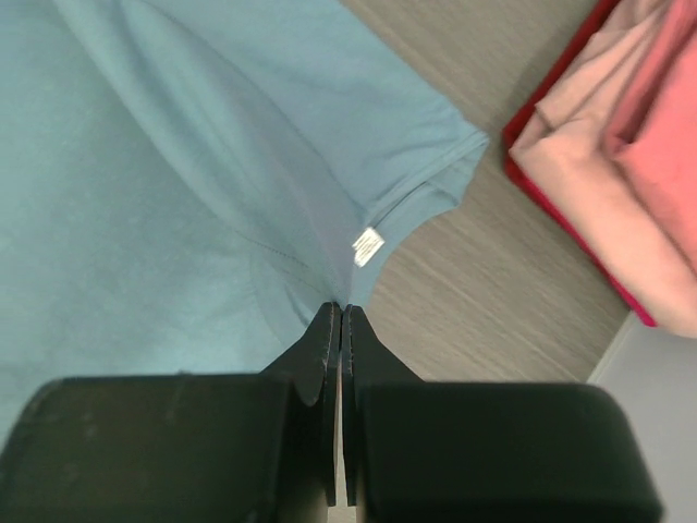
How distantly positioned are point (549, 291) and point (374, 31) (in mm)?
266

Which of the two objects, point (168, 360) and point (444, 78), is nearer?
point (168, 360)

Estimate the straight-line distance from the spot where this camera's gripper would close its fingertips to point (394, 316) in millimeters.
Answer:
200

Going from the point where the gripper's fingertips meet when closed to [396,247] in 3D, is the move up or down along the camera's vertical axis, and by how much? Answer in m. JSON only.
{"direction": "up", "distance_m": 0.028}

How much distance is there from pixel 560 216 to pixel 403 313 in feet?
0.484

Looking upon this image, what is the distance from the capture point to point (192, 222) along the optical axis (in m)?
0.291

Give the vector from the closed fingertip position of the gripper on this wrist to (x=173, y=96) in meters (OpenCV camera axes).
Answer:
(-0.097, -0.111, 0.090)

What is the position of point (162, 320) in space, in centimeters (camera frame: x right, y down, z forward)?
(-13.0, 4.1, 29.4)

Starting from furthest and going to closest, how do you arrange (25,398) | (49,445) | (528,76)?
(528,76) → (25,398) → (49,445)

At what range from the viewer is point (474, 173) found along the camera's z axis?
0.349m

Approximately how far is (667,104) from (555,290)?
0.569ft

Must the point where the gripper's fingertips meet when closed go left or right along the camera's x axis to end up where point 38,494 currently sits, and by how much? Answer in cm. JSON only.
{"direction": "left", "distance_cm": 1.9}

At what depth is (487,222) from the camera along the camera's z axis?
358 mm

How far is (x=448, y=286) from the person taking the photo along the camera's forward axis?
35.4cm

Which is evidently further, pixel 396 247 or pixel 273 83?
pixel 396 247

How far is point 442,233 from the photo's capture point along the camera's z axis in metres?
0.348

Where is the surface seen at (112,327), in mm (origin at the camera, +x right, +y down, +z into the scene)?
(-160, 45, 285)

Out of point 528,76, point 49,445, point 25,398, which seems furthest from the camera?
point 528,76

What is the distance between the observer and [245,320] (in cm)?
31.0

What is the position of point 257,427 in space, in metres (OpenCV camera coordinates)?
(-0.007, 0.013, 0.033)

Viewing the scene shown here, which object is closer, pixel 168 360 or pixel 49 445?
pixel 49 445

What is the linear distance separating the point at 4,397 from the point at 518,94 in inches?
17.12

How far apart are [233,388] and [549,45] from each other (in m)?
0.414

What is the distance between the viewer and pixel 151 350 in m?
0.294

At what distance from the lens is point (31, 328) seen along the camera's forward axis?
0.271m

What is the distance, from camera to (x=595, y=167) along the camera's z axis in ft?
0.972

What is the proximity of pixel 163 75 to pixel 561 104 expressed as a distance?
0.881ft
